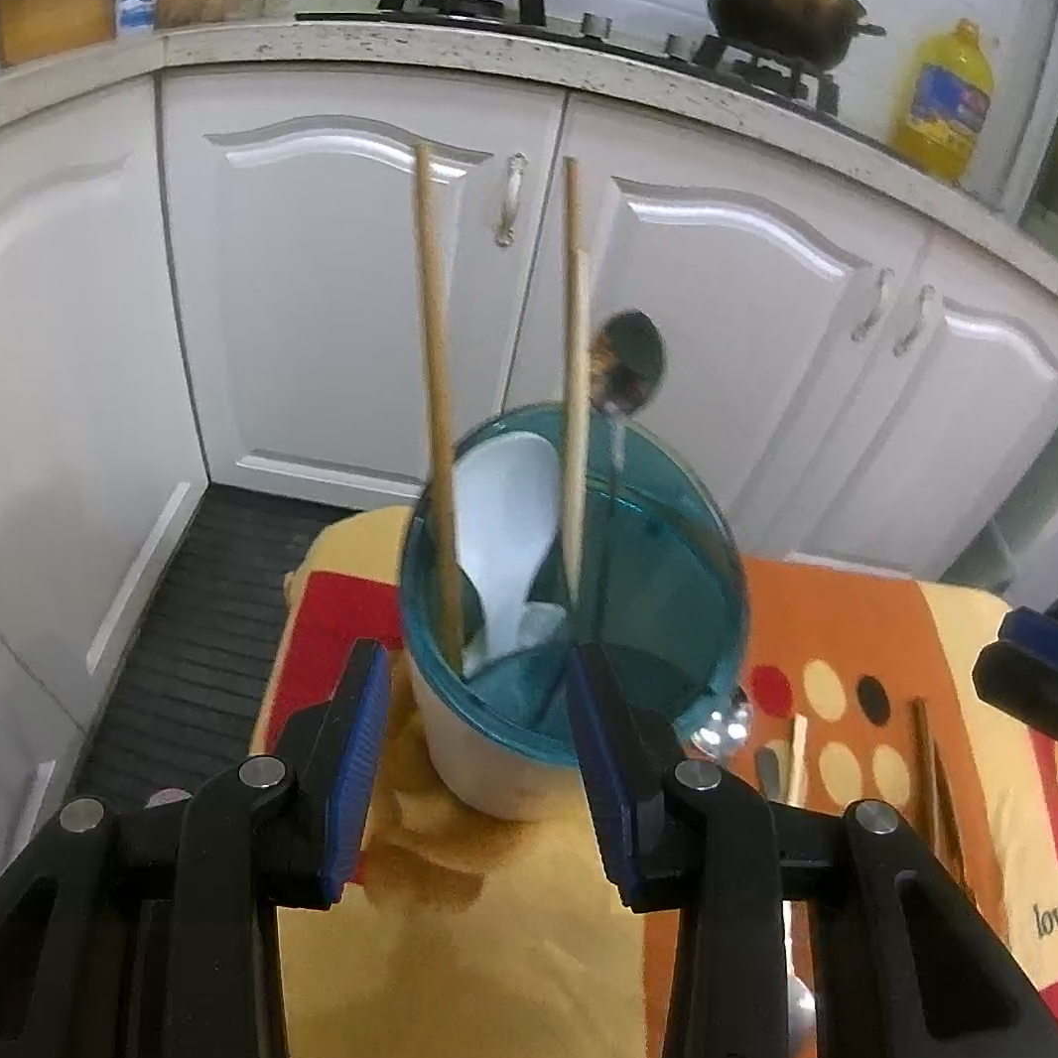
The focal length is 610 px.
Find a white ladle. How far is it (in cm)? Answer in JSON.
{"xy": [508, 481], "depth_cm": 21.8}
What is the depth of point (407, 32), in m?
0.44
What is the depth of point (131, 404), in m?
0.67
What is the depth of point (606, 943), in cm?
21.6
